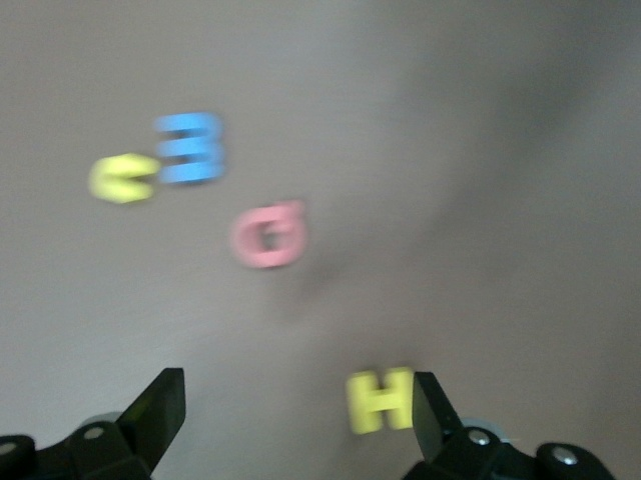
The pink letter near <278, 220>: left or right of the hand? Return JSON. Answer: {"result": "left"}
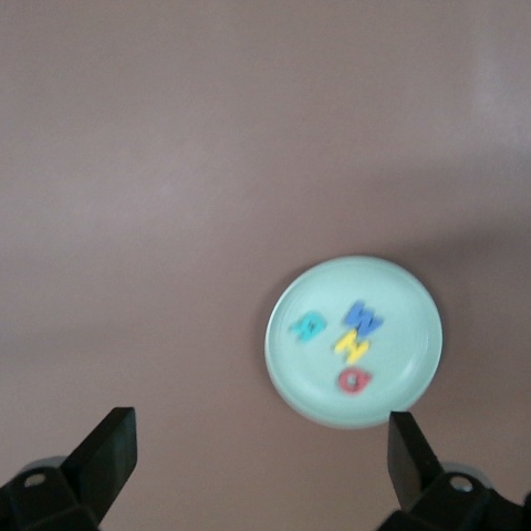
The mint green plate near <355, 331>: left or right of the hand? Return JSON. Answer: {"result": "right"}
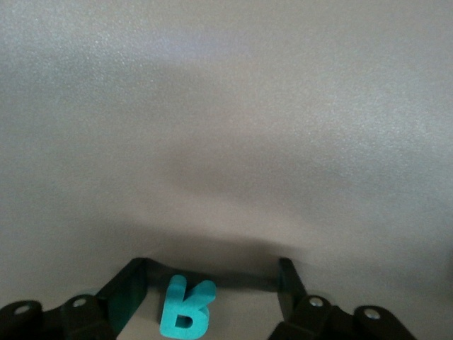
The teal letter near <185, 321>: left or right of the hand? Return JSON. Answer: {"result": "left"}
